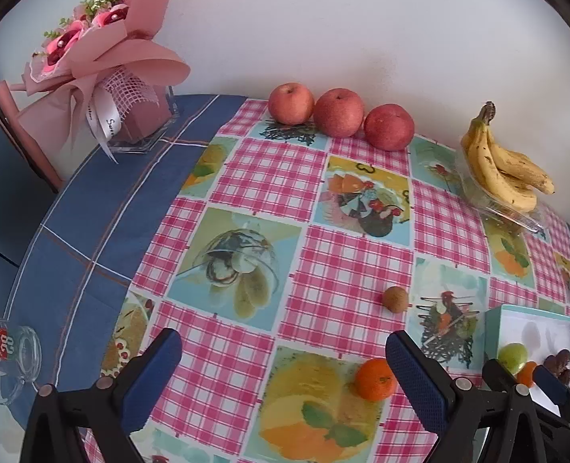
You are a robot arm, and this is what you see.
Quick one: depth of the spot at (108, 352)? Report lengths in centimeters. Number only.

18.8

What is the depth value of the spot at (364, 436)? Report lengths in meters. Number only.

0.154

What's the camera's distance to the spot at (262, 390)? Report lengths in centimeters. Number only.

18.0

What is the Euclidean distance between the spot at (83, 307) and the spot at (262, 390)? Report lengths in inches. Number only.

9.1

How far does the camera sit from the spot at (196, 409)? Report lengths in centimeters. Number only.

16.7

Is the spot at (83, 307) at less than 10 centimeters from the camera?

No.

